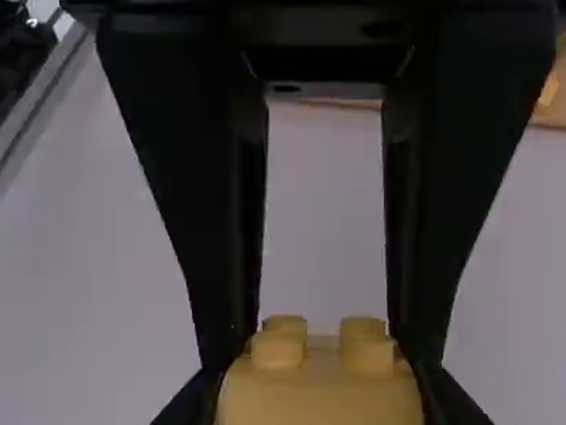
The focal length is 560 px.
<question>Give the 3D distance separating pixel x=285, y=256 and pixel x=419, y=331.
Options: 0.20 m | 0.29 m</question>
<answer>0.29 m</answer>
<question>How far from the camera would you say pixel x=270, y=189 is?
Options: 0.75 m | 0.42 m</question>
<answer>0.42 m</answer>
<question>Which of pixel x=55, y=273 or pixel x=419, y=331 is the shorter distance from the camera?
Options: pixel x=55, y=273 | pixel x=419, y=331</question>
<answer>pixel x=419, y=331</answer>
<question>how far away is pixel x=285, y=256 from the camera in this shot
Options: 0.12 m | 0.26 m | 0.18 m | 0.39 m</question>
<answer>0.39 m</answer>
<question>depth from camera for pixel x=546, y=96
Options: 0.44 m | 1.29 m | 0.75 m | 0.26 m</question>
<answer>0.44 m</answer>
